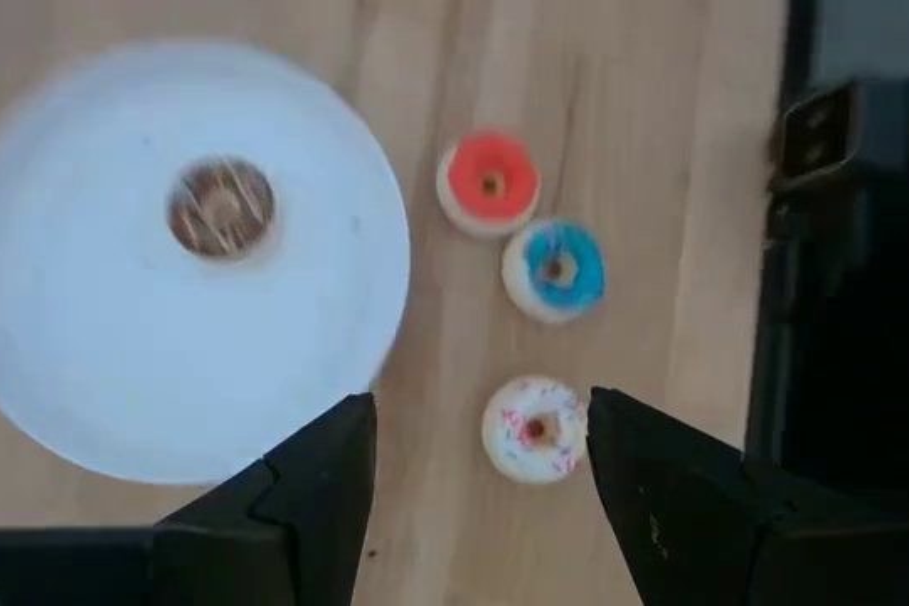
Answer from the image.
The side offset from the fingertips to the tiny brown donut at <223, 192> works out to 100 mm to the left.
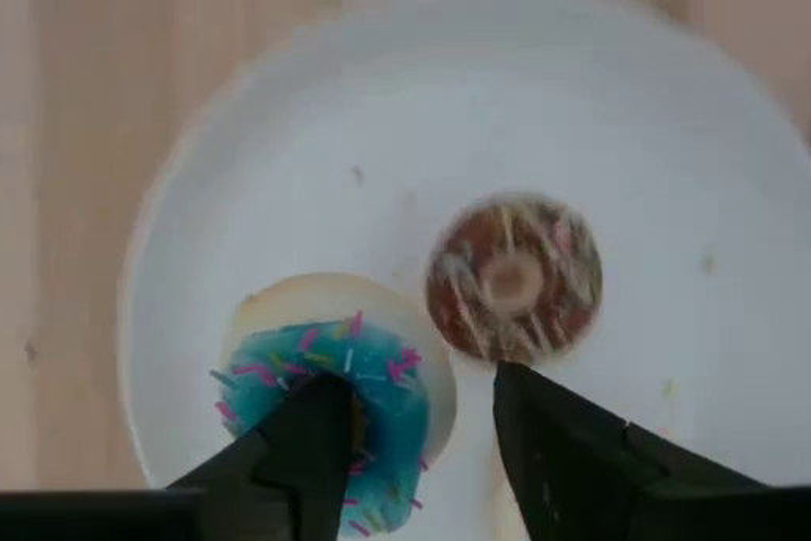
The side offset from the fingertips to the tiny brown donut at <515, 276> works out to 28 mm to the right.
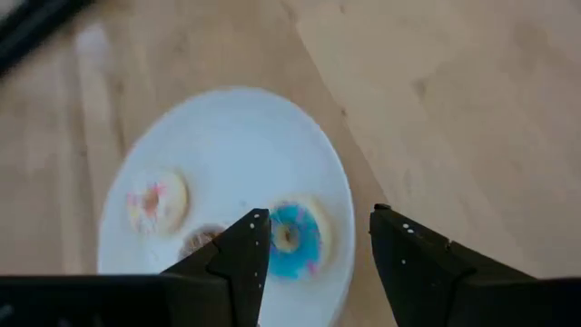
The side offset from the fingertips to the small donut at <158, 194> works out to 117 mm to the left.
